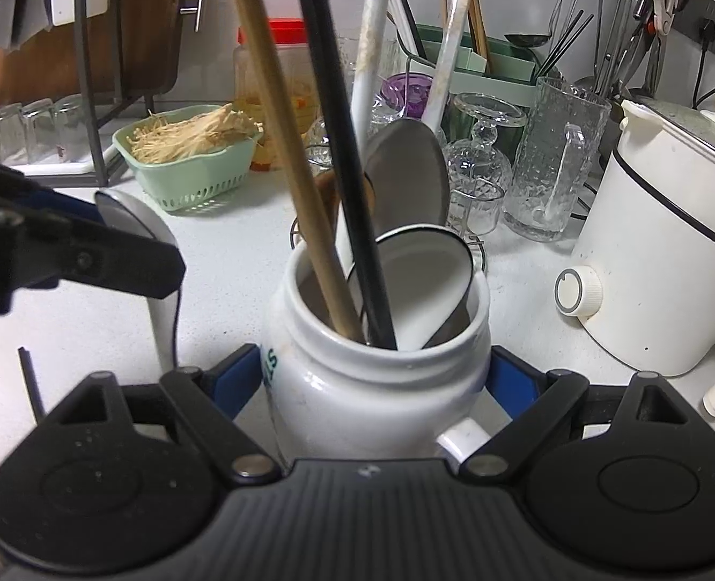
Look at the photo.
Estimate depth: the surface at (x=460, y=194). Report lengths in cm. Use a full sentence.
The distance from the camera to the surface at (x=460, y=194) is 31.4 cm.

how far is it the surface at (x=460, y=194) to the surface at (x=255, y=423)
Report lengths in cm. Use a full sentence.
As the crow flies, the surface at (x=460, y=194) to the surface at (x=255, y=423) is 23.7 cm.

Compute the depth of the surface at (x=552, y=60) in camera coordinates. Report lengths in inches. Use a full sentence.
The range from the camera to the surface at (x=552, y=60) is 14.2 in.

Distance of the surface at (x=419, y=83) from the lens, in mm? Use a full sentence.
The depth of the surface at (x=419, y=83) is 291 mm.

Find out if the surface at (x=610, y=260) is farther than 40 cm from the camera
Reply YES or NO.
NO

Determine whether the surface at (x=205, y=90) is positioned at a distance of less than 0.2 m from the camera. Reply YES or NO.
NO

